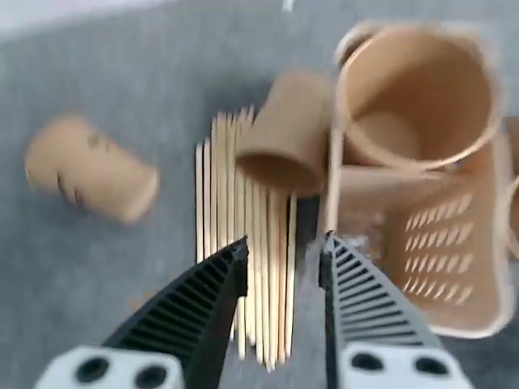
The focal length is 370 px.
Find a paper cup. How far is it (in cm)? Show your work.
Pixel: (73, 161)
Edges: (76, 204), (107, 137)
Size in the image = sqrt((107 - 76)^2 + (204 - 137)^2) = 74 px
Real size ≈ 6.0 cm
Distance from the camera = focal length * real size / size in the image = 370 * 6.0 / 74 = 30.0 cm
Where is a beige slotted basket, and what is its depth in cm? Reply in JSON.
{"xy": [443, 227], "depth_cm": 22.4}
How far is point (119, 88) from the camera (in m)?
0.365
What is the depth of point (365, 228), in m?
0.305
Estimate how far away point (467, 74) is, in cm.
17.9
